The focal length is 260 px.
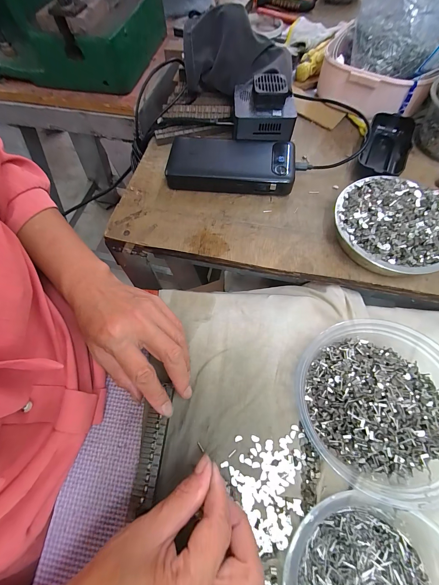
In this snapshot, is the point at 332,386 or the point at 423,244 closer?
the point at 332,386

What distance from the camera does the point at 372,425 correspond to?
0.682 ft

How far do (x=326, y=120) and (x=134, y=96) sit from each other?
0.335m

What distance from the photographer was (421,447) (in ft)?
0.681

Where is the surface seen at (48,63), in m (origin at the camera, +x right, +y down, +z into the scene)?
(-0.310, -0.415, 0.463)

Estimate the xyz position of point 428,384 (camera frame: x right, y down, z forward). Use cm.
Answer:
(17.9, 7.9, 23.0)

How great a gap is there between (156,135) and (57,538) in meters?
0.451

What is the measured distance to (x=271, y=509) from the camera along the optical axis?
0.699 ft

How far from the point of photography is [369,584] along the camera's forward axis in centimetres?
18.3

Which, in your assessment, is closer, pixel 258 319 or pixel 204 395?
pixel 204 395

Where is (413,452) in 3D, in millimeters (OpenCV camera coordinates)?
(151, 124, 207)

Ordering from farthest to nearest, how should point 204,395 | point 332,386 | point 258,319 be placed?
1. point 258,319
2. point 204,395
3. point 332,386

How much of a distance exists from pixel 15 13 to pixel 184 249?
55.4 cm

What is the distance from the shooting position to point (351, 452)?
212 mm

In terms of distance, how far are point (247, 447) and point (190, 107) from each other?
16.99 inches

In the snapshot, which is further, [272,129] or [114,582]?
[272,129]

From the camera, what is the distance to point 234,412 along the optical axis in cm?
24.4

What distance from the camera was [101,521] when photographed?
8.34 inches

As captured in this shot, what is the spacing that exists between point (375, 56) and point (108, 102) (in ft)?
1.375

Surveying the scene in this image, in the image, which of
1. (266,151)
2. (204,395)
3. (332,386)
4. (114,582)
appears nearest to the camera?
(114,582)

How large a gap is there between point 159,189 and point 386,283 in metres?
0.282

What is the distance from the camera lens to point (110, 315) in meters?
0.213

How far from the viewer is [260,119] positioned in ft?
1.050
